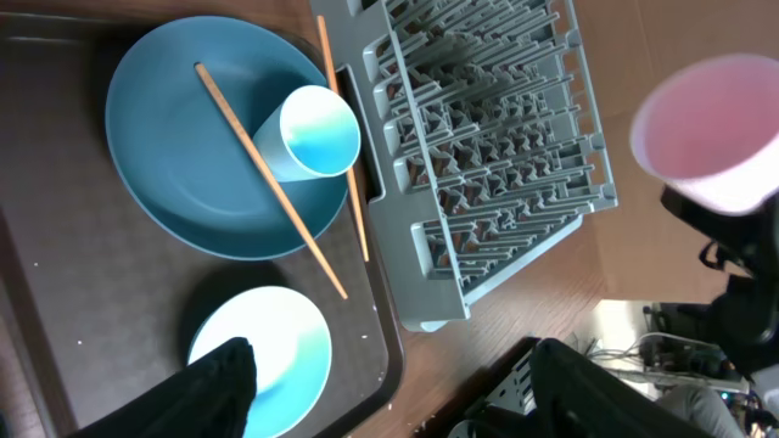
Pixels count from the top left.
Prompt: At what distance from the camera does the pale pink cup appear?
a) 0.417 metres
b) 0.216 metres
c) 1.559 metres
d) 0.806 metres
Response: b)

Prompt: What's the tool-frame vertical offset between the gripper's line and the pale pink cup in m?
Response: 0.017 metres up.

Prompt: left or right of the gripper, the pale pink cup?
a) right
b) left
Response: a)

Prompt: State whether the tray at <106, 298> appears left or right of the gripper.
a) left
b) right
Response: a)

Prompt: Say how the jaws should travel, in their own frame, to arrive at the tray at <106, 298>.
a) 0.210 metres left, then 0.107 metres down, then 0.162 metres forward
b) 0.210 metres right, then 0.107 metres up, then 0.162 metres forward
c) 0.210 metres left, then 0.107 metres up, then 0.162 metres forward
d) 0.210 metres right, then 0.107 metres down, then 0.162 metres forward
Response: a)

